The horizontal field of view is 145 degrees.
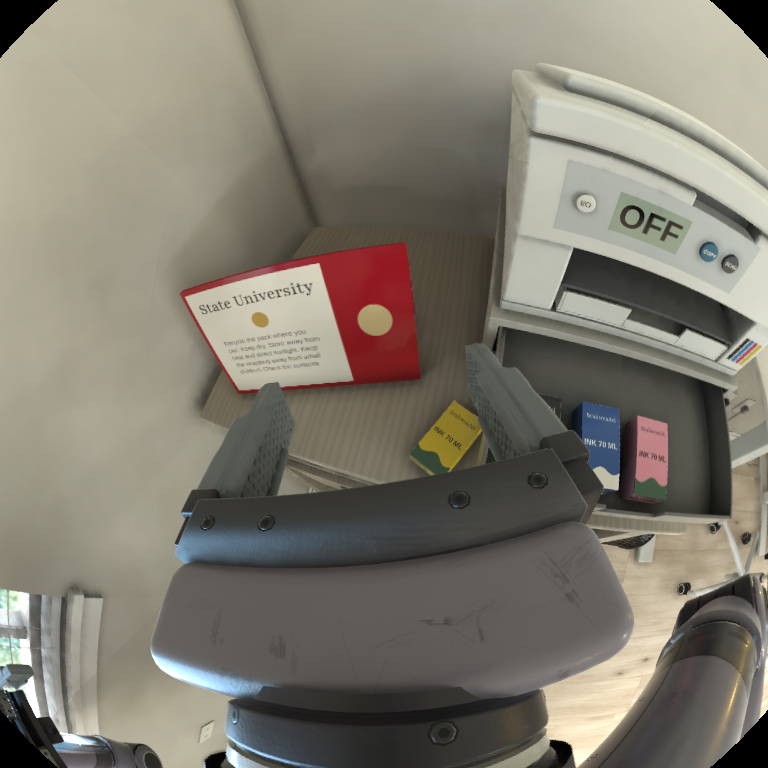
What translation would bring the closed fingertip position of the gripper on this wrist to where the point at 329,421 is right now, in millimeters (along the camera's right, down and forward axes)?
(-73, 52, 272)

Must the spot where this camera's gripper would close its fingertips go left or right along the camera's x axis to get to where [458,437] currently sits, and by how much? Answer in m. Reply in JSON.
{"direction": "right", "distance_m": 0.095}

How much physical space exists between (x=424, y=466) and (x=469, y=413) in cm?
8.7

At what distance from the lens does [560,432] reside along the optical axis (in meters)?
0.08

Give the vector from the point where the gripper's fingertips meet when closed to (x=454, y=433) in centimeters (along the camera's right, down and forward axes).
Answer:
(9.1, 5.9, 20.6)

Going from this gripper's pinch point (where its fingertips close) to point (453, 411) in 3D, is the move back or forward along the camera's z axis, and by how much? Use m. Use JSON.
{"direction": "forward", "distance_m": 0.219}

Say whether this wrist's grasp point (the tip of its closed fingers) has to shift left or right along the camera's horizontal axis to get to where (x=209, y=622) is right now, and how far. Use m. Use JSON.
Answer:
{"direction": "left", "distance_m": 0.028}

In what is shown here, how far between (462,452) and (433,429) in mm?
46

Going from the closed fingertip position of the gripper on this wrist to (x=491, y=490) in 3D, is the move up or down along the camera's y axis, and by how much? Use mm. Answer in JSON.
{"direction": "down", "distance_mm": 21}

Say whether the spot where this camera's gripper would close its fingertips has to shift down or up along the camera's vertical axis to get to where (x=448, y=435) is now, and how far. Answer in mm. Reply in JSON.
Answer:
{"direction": "down", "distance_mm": 61}

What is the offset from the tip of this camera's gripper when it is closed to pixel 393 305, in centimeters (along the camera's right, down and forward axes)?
(1.6, -9.3, 19.3)

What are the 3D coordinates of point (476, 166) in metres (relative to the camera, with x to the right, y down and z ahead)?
(0.181, -0.425, 0.468)

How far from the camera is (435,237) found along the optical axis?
583 millimetres

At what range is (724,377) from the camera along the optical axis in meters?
0.21

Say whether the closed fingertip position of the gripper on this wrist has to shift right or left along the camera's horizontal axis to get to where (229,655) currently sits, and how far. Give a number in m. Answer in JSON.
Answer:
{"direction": "left", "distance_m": 0.022}

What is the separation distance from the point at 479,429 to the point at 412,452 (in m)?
0.09

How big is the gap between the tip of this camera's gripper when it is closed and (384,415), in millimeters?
267

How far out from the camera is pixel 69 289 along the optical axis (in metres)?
0.22

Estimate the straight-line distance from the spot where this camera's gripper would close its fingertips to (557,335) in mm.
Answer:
238

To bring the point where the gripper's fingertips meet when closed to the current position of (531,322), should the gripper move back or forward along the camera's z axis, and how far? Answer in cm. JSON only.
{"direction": "forward", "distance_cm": 13.7}
